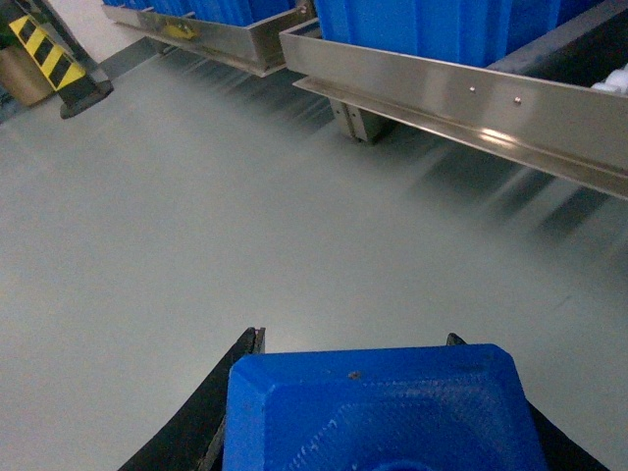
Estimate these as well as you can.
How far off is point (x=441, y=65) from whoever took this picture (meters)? 0.509
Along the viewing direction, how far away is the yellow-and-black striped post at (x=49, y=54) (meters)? 2.347
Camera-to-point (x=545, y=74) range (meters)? 0.491
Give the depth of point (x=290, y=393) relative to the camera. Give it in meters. 0.061
